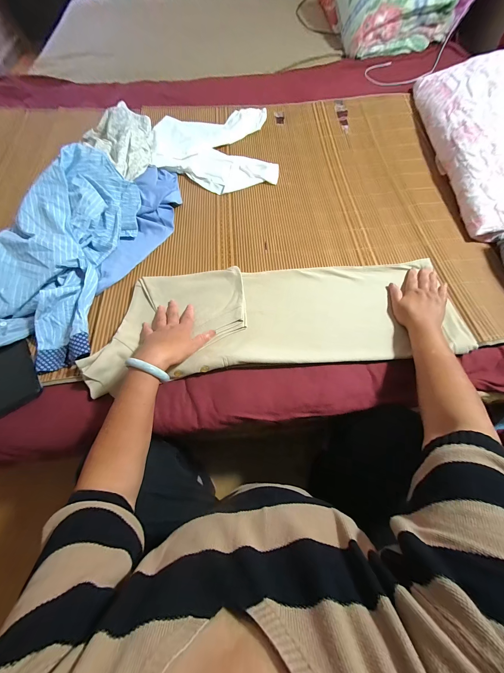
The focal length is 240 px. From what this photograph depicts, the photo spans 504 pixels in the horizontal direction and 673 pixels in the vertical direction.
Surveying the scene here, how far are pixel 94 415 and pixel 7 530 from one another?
75.9 centimetres

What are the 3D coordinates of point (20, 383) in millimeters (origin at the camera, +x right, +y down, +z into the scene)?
(-442, 90, 454)

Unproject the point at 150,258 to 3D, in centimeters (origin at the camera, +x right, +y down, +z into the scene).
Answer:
(-24.7, -18.8, 57.5)

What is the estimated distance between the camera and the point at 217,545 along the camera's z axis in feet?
0.819

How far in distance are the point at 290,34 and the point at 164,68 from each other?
58.6 centimetres

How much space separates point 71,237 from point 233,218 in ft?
1.237

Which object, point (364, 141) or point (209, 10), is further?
point (209, 10)

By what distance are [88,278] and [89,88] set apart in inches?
36.17

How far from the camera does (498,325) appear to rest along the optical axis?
482mm

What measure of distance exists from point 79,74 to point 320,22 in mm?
1094

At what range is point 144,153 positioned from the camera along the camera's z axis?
25.36 inches

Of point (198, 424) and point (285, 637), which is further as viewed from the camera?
point (198, 424)

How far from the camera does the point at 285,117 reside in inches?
32.80

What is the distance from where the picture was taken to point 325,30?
1065 millimetres

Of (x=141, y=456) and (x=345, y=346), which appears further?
(x=345, y=346)

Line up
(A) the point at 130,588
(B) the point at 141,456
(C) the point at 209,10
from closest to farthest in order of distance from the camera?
(A) the point at 130,588 < (B) the point at 141,456 < (C) the point at 209,10

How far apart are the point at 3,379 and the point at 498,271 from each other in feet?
3.638

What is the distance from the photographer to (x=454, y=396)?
34.5 centimetres

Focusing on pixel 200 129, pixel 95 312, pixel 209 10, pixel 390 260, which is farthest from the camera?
pixel 209 10

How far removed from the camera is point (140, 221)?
59.6 cm

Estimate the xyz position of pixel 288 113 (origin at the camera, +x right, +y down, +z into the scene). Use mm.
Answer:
(129, -794, 842)

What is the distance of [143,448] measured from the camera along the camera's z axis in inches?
14.68

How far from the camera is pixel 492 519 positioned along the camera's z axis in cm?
20.6
